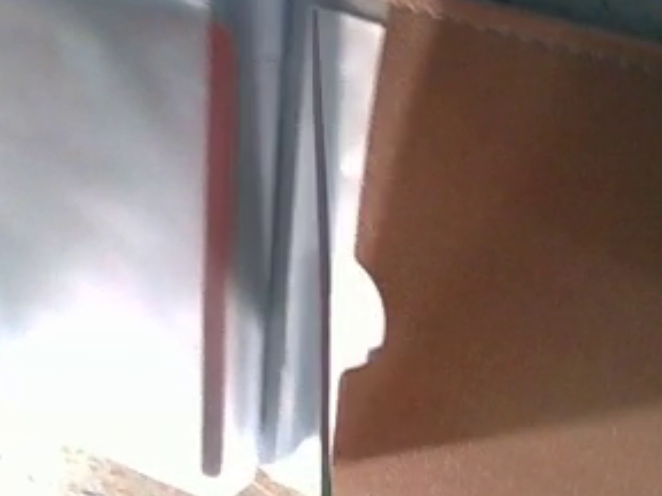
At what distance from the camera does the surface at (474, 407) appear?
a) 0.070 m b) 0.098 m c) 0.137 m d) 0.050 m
c
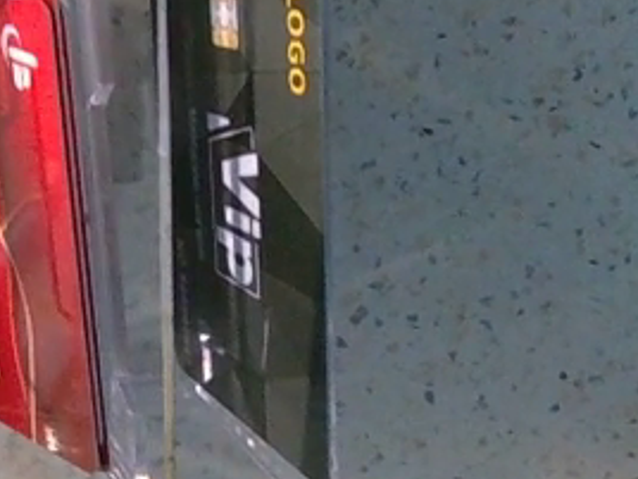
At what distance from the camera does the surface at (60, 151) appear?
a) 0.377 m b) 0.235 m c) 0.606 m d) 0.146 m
d
